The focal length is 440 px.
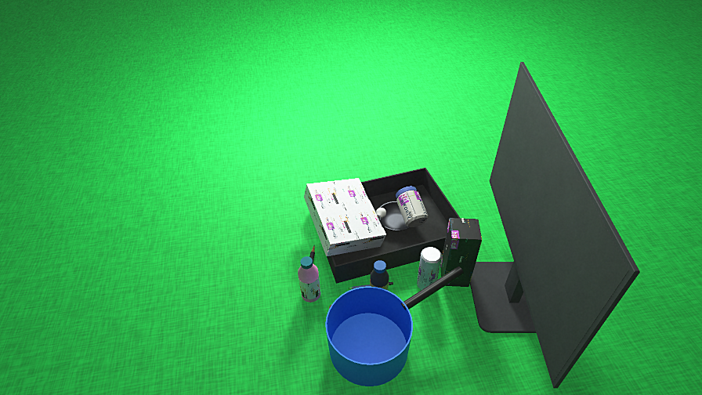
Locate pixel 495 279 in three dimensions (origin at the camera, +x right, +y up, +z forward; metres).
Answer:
(0.399, -0.226, 1.228)

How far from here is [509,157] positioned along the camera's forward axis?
3.735 ft

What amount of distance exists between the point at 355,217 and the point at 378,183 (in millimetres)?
240

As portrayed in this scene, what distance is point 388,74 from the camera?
6.831ft

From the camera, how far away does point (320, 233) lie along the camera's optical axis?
4.038 ft

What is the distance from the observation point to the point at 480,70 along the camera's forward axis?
2.098 meters

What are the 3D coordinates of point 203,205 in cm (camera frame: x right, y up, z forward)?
(-48.9, -2.7, 147.4)

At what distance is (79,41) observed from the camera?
2.405 m

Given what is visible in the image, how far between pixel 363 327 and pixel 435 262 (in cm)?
24.8

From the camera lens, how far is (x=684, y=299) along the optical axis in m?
1.181

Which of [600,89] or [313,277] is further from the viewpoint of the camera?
[600,89]

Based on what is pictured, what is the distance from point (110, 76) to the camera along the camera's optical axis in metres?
2.122

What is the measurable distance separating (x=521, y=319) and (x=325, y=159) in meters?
0.856

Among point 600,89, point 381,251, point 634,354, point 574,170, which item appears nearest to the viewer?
point 574,170

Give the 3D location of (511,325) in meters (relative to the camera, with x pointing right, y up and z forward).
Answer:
(0.405, -0.324, 1.125)

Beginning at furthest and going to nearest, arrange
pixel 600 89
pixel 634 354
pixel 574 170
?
1. pixel 600 89
2. pixel 634 354
3. pixel 574 170

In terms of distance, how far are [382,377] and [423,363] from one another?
12.1 centimetres

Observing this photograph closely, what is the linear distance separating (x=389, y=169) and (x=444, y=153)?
227mm

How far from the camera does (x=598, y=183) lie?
1.514m

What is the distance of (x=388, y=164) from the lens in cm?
161.1

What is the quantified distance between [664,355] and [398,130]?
43.32 inches
